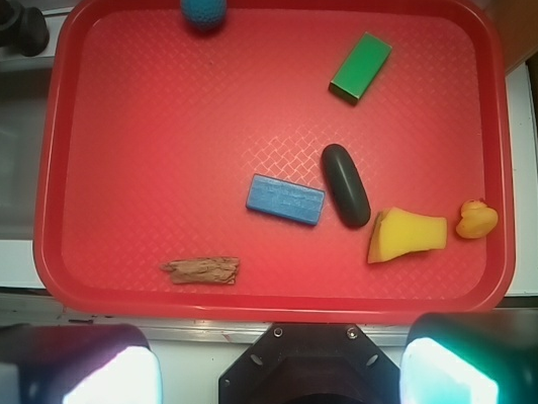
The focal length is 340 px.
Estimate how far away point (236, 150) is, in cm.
29.9
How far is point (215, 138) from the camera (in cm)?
30.0
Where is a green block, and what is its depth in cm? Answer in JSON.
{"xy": [359, 68], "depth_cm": 29.6}
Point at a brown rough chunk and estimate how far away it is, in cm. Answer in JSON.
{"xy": [202, 270], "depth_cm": 28.2}
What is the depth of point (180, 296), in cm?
28.4
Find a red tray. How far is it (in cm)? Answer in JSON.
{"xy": [145, 126], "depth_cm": 30.1}
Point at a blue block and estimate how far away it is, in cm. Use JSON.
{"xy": [286, 198], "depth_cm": 28.4}
